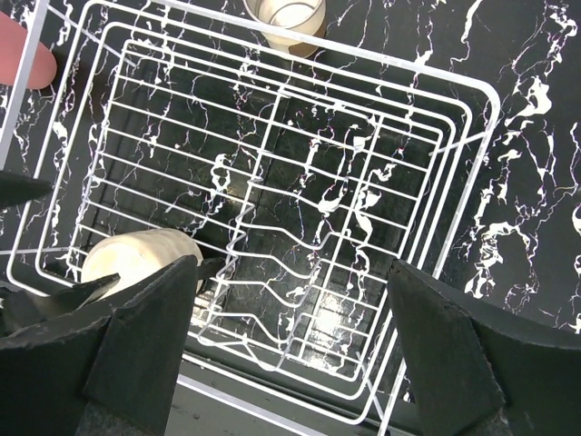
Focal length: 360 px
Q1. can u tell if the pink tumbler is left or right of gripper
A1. Hmm, left.

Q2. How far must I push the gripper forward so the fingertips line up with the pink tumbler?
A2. I'd say 32.7 centimetres.

